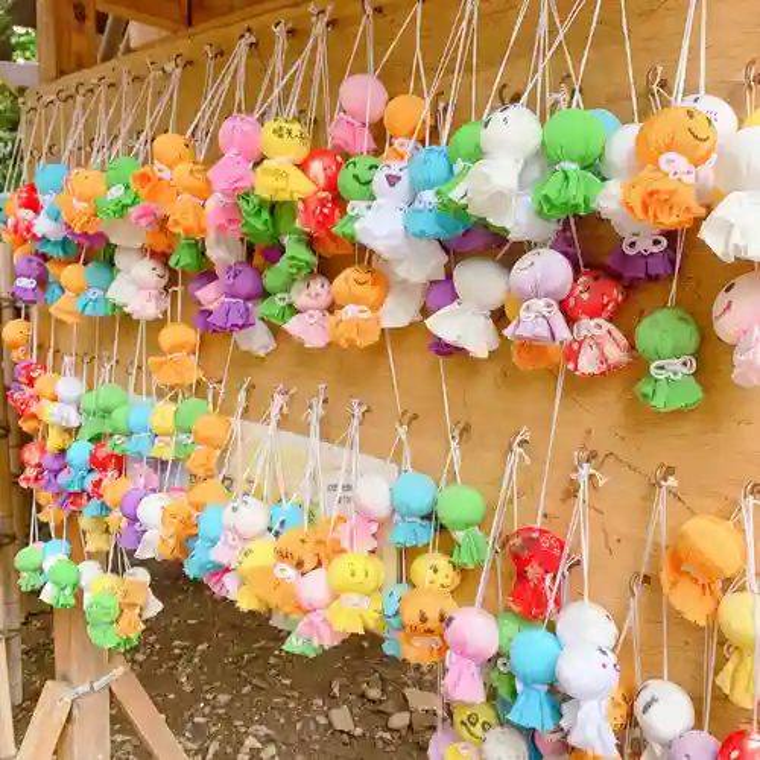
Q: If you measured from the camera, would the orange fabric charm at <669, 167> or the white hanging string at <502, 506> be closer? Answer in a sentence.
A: Looking at the orange fabric charm at <669, 167> and the white hanging string at <502, 506>, what sits nearer the lens is the orange fabric charm.
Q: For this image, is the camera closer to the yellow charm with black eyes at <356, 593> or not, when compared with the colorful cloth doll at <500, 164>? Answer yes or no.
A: No.
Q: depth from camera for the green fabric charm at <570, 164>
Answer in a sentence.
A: Relative to the camera, the green fabric charm at <570, 164> sits at a depth of 0.839 m.
